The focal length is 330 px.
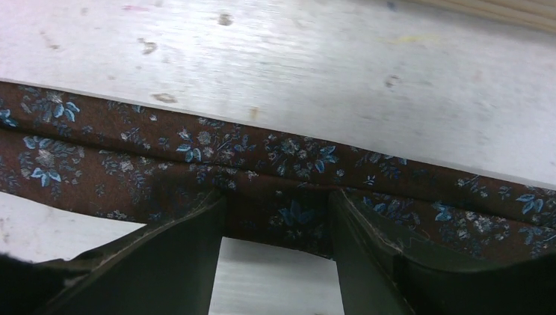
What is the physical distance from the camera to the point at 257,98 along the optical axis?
147 mm

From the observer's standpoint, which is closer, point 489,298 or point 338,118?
point 489,298

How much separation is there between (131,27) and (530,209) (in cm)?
19.8

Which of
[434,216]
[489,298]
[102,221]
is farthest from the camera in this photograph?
[102,221]

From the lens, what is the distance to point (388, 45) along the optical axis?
13.9cm

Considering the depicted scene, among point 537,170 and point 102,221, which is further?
point 102,221

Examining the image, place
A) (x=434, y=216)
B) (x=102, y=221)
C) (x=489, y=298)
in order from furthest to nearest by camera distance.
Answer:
(x=102, y=221)
(x=434, y=216)
(x=489, y=298)

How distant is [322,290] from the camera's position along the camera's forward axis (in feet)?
0.538

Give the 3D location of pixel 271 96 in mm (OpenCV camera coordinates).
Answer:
(-3, -28, 147)

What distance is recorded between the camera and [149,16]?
14.4 cm

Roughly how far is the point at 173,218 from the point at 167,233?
0.018 meters

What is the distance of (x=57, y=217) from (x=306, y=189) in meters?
0.129

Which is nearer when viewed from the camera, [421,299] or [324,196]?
[421,299]

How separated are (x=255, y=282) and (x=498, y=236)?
4.58 inches

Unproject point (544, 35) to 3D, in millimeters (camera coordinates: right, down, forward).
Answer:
(112, -51, 132)

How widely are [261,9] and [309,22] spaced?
2.2 cm

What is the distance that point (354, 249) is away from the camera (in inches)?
4.08

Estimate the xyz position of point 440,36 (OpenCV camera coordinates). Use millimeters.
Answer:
(70, -52, 136)

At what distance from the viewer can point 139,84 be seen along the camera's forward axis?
0.493 feet

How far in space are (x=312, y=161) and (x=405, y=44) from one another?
0.065m

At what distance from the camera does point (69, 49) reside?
150 mm

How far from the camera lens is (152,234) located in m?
0.089

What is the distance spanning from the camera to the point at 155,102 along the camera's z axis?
0.497 ft
